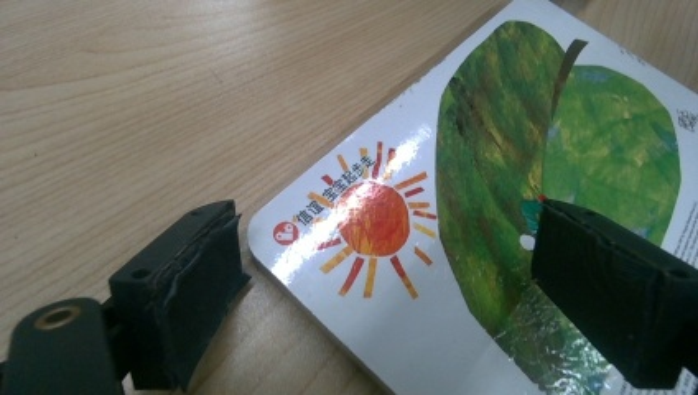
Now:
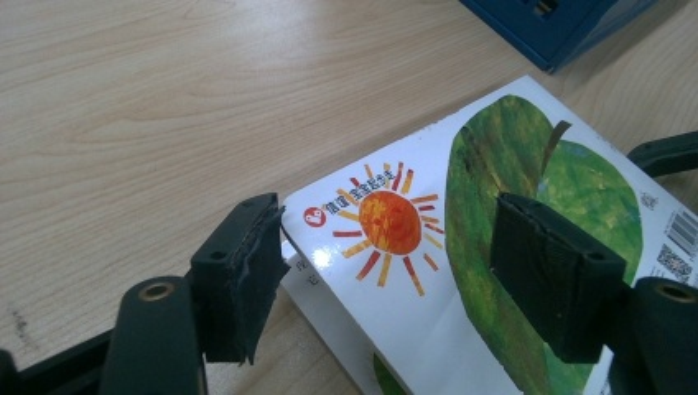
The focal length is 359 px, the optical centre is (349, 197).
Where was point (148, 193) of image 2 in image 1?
[26, 189]
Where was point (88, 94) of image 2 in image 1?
out of view
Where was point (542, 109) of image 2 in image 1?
[549, 30]
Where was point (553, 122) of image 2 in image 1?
[565, 45]
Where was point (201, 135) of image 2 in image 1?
[105, 104]
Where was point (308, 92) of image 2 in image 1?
[251, 39]
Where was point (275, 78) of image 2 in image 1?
[205, 24]
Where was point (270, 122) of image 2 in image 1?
[203, 79]
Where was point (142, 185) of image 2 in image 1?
[15, 178]
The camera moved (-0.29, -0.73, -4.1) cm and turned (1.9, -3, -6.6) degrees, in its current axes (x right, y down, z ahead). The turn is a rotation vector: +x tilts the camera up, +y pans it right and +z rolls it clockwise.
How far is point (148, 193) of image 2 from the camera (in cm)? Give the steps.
In image 1: (26, 189)
Lens distortion: small
Corrected for the turn = (26, 189) rotated by (-1.9, 3, 6.6) degrees = (61, 167)
Shift in x = 61 - 148 = -87 px
Pixels from centre = 61 - 349 = -288 px
Depth = (focal length × move right - pixels from centre × move ahead) / shift = (359 × (-0.29) - (-288) × (-4.1)) / (-87) = (-104.11 - 1180.8) / (-87) = -1284.91 / (-87) = 14.8 cm
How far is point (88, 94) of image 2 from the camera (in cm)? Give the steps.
In image 1: out of view, so can't triangulate
Depth by eye ≈ 16.2 cm
